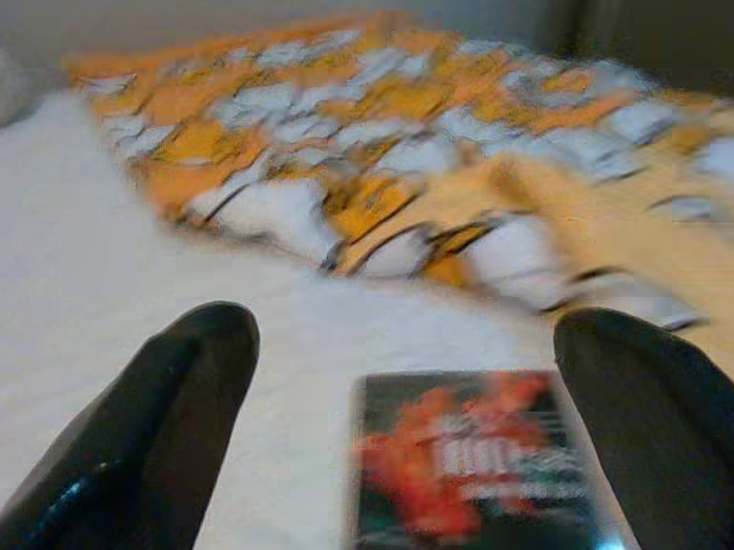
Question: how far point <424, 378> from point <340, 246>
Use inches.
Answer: 6.5 inches

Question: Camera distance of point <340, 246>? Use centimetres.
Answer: 45.5 centimetres

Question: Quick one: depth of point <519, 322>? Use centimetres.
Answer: 38.4 centimetres

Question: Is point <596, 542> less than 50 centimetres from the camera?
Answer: yes

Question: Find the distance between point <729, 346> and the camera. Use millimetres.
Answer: 273 millimetres

